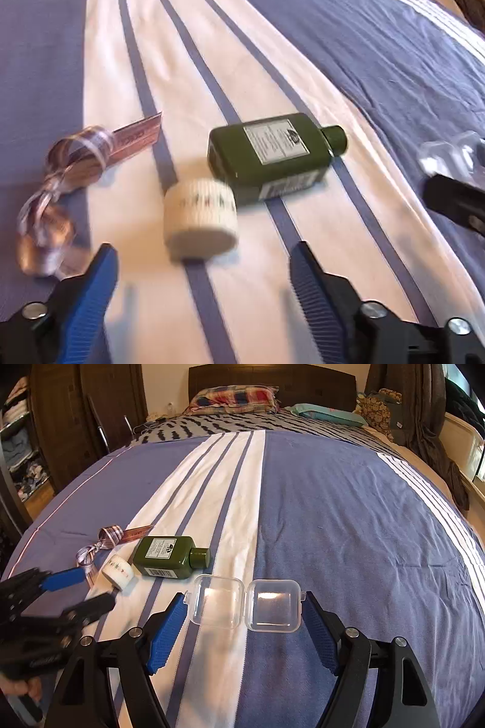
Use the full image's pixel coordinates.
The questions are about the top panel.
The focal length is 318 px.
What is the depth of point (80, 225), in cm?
15.4
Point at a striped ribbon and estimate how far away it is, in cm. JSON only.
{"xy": [87, 167], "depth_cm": 15.8}
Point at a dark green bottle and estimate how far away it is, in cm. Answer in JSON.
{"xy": [275, 156], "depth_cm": 16.0}
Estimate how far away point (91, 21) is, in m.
0.310
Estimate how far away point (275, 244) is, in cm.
15.4
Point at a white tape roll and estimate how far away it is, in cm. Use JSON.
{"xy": [200, 220], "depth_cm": 12.7}
